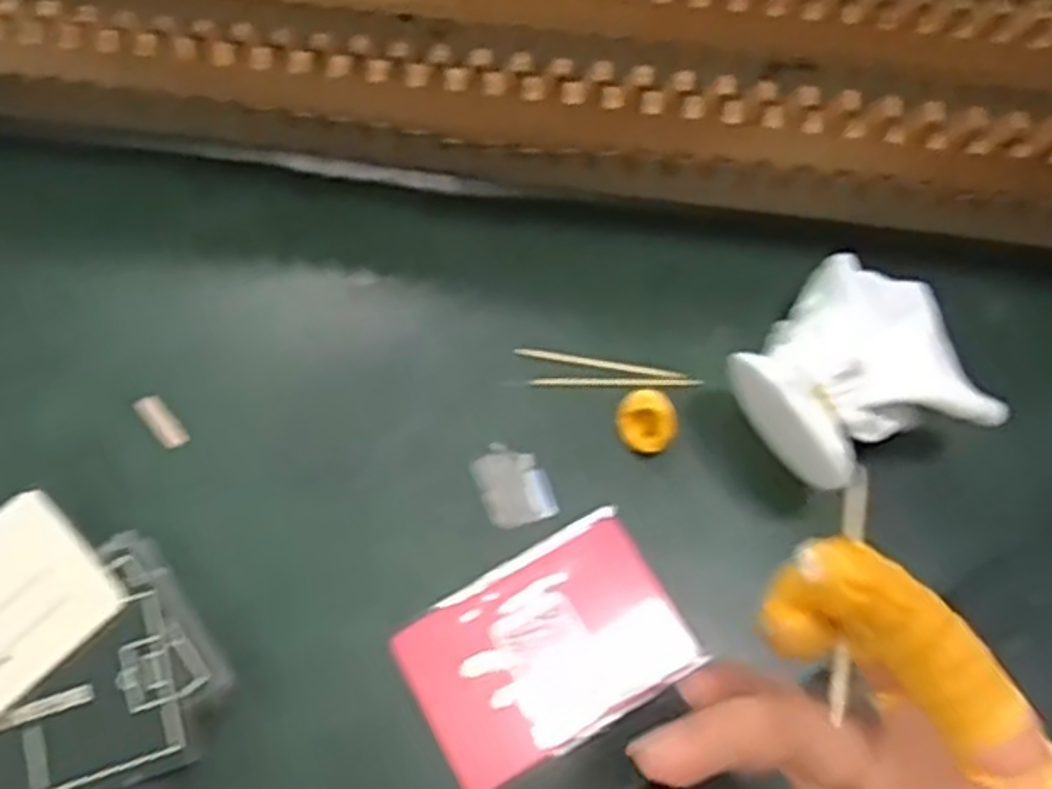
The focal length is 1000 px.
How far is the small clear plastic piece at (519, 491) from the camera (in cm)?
35.1
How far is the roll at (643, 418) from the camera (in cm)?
35.6
